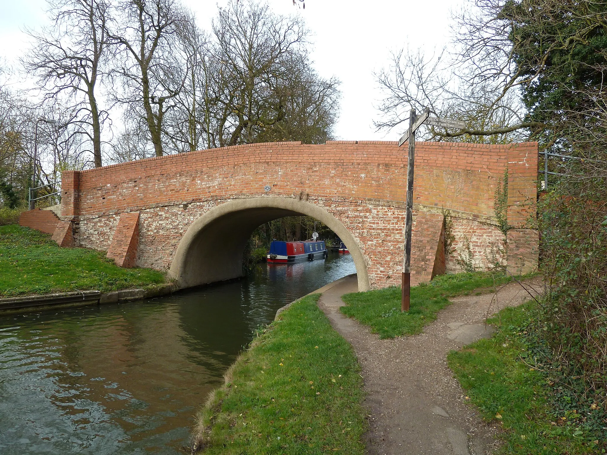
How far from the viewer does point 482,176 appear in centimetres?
888

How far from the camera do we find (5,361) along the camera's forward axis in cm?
623

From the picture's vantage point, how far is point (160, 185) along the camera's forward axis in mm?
12781

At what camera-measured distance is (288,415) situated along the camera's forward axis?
3668 millimetres

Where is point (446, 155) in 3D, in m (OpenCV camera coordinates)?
(3.38, -1.71, 9.23)

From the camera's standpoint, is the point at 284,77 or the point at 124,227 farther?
the point at 284,77

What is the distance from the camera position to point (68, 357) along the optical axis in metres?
6.54

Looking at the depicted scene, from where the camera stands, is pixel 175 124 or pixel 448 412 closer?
pixel 448 412

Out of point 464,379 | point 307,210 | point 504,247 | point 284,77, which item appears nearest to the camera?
point 464,379

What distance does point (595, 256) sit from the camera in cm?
327

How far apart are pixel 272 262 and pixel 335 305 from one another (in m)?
16.2

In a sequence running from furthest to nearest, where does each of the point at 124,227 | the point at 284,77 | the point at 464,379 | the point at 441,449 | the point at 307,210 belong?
the point at 284,77, the point at 124,227, the point at 307,210, the point at 464,379, the point at 441,449

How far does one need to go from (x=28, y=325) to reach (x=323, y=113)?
641 inches

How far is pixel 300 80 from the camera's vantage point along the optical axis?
18344 mm

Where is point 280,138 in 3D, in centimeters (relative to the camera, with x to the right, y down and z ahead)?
(-109, -416, 1830)

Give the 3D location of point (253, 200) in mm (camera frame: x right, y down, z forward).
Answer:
(-1452, -802, 11414)

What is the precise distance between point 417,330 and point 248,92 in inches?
572

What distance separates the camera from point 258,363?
5078 mm

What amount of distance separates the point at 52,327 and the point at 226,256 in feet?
26.9

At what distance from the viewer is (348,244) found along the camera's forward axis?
9938 millimetres

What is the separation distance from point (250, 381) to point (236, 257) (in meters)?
12.8

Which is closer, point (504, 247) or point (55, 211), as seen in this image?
point (504, 247)

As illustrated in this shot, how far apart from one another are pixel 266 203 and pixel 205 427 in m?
7.93
